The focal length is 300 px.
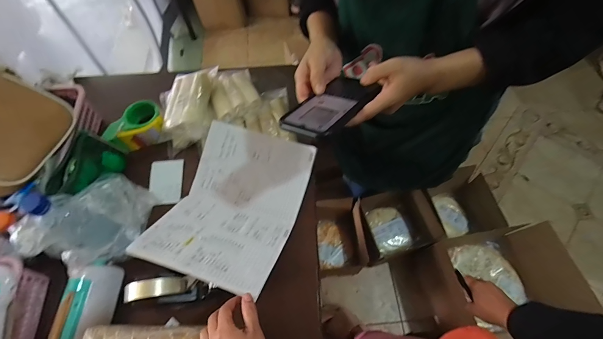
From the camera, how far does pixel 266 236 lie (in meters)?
0.581

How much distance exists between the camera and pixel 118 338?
0.464 m

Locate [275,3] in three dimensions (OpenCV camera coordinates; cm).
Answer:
(-16.0, -103.7, 185.8)

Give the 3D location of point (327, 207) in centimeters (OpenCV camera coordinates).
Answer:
(10.6, 15.3, 120.8)

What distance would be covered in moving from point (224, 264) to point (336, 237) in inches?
29.57

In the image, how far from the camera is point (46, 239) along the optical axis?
0.498 meters

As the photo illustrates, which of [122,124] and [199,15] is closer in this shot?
[122,124]

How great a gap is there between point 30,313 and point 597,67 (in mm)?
2285

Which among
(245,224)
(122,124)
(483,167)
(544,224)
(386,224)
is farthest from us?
(483,167)

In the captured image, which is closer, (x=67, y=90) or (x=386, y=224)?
(x=67, y=90)

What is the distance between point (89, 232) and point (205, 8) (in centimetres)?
167.9

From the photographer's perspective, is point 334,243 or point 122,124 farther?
point 334,243

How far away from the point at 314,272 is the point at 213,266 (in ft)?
0.610

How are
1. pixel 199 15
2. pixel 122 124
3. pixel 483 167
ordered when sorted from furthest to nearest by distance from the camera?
pixel 199 15
pixel 483 167
pixel 122 124

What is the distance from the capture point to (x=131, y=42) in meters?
1.902

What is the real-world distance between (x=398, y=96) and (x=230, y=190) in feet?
1.324

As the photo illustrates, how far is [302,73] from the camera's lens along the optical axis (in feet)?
1.524

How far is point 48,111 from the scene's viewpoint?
59.2 cm

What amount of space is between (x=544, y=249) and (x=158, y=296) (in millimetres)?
1106

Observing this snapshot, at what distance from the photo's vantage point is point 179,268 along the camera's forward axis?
488 mm

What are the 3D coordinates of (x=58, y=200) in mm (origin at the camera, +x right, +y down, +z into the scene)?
(-380, 48, 464)

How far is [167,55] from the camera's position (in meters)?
1.895

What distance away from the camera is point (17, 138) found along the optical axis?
53.8cm
